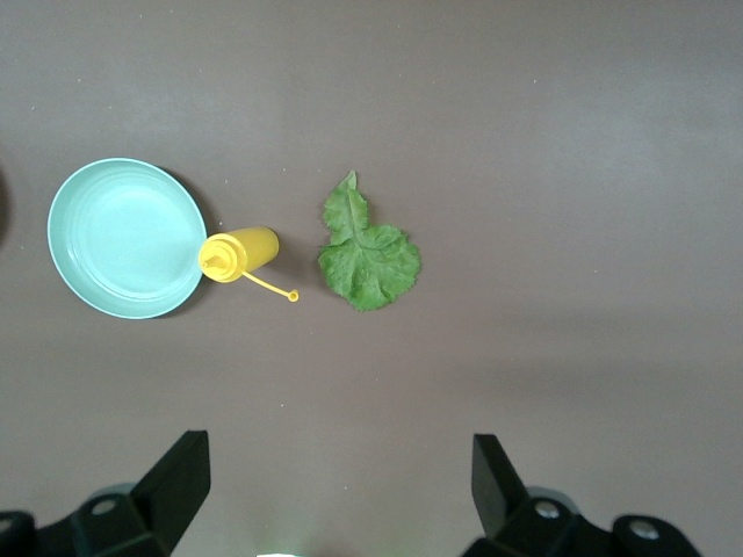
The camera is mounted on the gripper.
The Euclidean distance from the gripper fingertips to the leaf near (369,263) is 408 mm.
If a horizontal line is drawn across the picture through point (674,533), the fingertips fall above it.
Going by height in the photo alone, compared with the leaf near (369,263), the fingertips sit lower.
